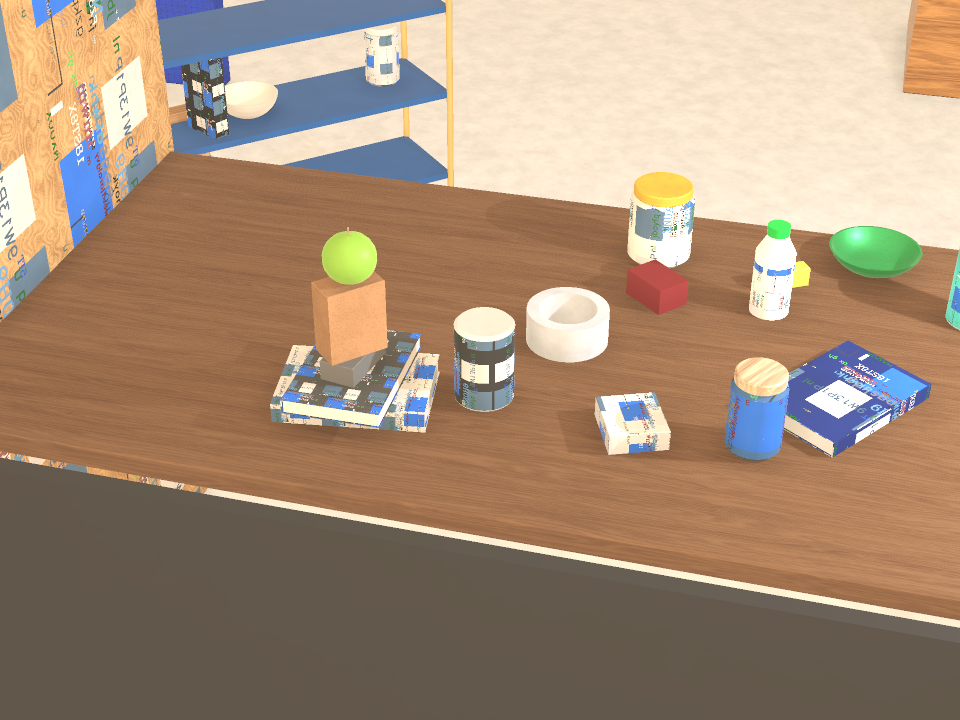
**What's the z-distance of the jar at pixel (757, 409) from the camera, in centimetres? Digits only.**
169

**Does the point at (476, 295) fall at a range of less than 140 cm from the camera? Reply YES or NO.**
NO

**How far from the camera would you say the point at (456, 329) is, in centimetres? Digits only.**
177

**What depth does the camera see the point at (743, 369) at, in centimetres? Digits only.**
170

**distance camera the box at pixel (349, 318)
Report lengths in centimetres. Digits only.**
174

**How far off is the point at (818, 441) from whoever took this picture, in centimetres? Digits only.**
175

**Is the separation between the point at (891, 247) and the camera under 420 cm? Reply YES or NO.**
YES

